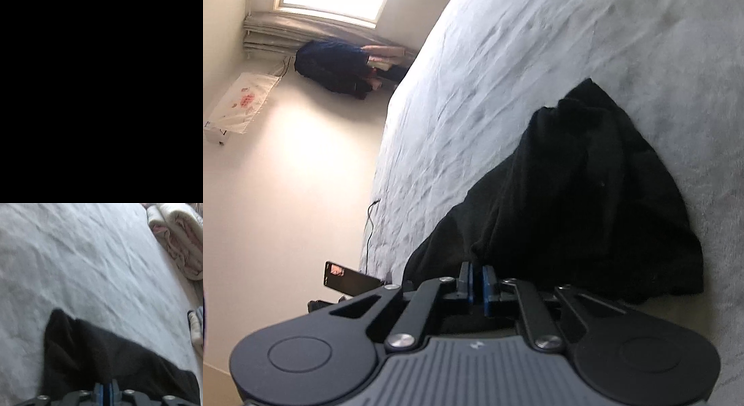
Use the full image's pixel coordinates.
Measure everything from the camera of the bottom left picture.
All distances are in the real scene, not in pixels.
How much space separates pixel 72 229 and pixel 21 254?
0.14 m

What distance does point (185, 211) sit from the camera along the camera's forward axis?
863mm

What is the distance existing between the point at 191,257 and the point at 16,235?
1084mm

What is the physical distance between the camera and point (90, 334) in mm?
174

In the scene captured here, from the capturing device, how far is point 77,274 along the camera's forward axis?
0.25m

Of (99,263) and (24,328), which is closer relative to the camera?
(24,328)

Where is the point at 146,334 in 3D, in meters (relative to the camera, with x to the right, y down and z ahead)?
(0.083, 0.054, 0.334)

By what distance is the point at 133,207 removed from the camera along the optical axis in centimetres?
96.1

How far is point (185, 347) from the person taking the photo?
0.50m

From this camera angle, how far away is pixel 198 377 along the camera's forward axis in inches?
19.52

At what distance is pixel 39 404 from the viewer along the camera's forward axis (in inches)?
3.11

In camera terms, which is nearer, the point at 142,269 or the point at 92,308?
the point at 92,308

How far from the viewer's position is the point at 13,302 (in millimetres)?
157

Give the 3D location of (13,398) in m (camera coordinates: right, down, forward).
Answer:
(-0.067, 0.067, 0.115)

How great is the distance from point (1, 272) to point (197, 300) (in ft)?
3.64

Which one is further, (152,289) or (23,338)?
(152,289)

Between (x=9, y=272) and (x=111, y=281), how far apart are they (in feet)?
0.61
